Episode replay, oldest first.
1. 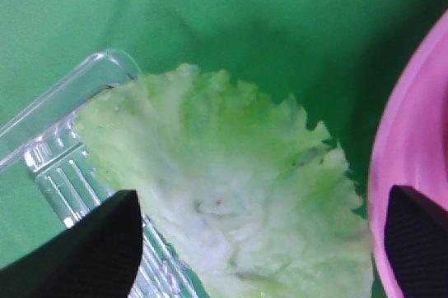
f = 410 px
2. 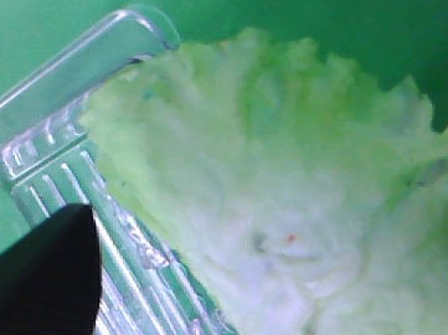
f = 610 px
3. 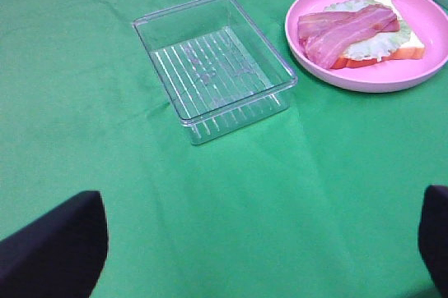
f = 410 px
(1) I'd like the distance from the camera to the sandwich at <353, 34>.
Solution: 50.6 cm
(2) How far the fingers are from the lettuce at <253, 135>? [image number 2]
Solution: 2.3 cm
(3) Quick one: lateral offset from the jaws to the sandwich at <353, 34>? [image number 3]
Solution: 11.9 cm to the right
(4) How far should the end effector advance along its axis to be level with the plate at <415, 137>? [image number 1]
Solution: 2.4 cm
